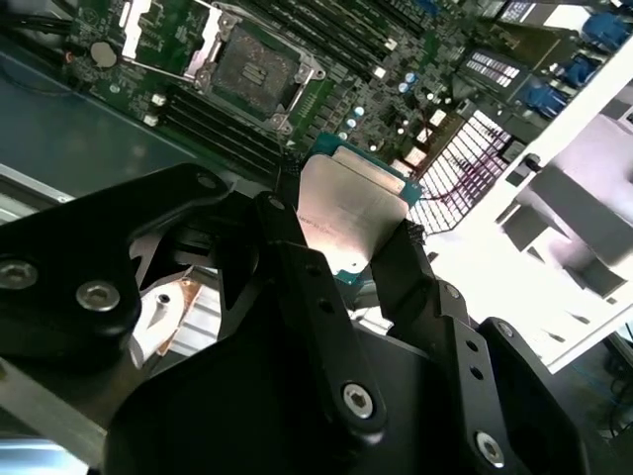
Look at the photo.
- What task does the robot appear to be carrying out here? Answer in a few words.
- Installing or removing a CPU
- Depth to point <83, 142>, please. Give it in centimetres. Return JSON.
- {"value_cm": 30.9}
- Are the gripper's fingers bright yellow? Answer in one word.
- No
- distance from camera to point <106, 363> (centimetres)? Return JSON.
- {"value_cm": 6.3}
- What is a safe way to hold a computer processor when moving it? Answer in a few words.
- By its edges, gently
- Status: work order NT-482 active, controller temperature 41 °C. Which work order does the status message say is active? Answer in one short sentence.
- The active work order is NT-482.
